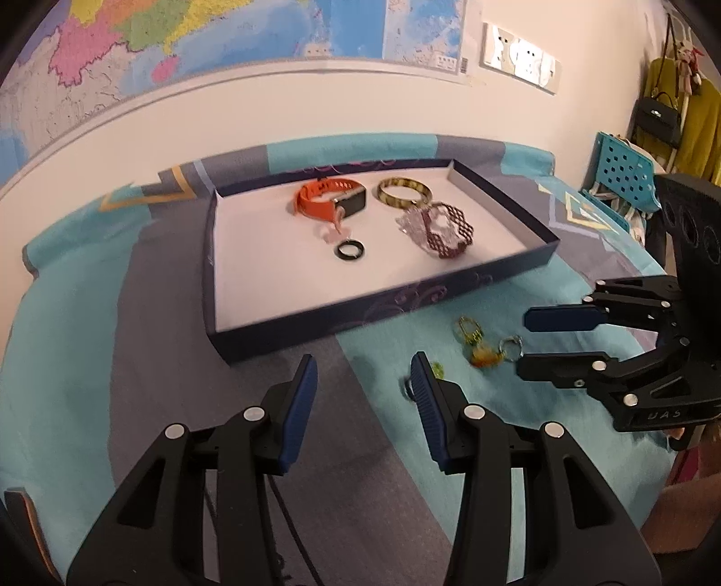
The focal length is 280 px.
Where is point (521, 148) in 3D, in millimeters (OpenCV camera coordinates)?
(326, -290, 447)

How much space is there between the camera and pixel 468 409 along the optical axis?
0.251 ft

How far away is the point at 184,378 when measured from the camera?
0.452 ft

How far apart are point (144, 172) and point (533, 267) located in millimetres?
458

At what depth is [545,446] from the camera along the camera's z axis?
0.183 feet

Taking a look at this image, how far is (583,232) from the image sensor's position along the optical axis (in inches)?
11.65

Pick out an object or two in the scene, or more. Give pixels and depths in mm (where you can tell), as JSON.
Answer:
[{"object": "tortoiseshell bangle", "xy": [404, 192]}, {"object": "black ring", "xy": [350, 249]}, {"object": "dark blue tray", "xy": [288, 333], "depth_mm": 150}, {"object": "orange watch", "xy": [326, 203], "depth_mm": 236}, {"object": "silver ring", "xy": [509, 347]}, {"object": "purple bead bracelet", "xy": [444, 230]}]

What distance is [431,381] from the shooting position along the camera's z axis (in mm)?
96

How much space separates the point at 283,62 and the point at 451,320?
0.336 m

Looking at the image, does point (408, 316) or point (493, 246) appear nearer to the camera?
point (408, 316)

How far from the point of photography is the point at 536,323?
15.9cm

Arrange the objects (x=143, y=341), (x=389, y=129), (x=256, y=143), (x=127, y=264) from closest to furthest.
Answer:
(x=143, y=341) → (x=127, y=264) → (x=256, y=143) → (x=389, y=129)

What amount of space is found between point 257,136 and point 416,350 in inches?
12.21

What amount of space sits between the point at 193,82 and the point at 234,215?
184mm

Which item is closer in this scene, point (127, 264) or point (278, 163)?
point (127, 264)

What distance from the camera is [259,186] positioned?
0.259 m

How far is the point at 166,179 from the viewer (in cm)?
25.4

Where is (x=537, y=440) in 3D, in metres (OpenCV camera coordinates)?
(0.053, 0.045, 0.063)
